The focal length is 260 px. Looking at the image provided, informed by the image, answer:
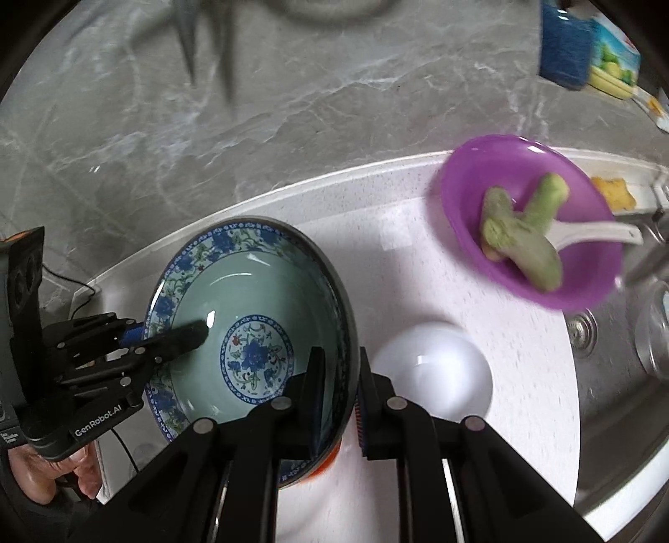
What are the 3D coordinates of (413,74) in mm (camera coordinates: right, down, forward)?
(73, -197, 167)

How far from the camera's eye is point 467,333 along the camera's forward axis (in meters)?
0.235

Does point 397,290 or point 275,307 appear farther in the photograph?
point 397,290

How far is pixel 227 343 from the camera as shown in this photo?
0.555 feet

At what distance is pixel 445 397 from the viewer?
8.64 inches

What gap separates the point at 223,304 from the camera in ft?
0.557

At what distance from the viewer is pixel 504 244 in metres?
0.176

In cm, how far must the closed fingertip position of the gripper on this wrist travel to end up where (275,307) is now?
5.6

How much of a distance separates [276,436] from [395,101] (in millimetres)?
272

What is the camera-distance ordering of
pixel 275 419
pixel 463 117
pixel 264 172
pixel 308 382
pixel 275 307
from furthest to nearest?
pixel 264 172, pixel 463 117, pixel 275 307, pixel 308 382, pixel 275 419

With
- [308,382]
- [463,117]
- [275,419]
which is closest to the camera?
[275,419]

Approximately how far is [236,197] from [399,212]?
0.213 m

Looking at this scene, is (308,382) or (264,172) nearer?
(308,382)

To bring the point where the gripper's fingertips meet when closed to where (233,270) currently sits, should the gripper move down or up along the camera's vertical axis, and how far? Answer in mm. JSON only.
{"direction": "up", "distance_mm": 49}

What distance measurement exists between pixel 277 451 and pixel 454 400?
8.34 inches

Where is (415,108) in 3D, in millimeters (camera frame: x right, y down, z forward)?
(81, -181, 202)

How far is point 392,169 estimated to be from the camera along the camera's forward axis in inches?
10.50

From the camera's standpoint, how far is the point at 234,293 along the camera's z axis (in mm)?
168

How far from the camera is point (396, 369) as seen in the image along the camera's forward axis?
0.799 ft

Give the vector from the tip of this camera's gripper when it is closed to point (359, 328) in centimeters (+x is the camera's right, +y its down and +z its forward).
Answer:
(2.6, 0.7, 14.3)

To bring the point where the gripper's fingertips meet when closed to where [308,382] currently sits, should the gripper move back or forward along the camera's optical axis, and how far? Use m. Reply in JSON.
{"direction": "back", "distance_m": 0.037}

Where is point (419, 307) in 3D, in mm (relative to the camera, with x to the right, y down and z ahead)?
(90, 20, 261)

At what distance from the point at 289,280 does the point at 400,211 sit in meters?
0.213

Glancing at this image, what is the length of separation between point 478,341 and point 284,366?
194 mm

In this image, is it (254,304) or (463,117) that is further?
(463,117)

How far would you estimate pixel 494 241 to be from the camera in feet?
0.595

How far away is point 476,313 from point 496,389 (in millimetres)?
83
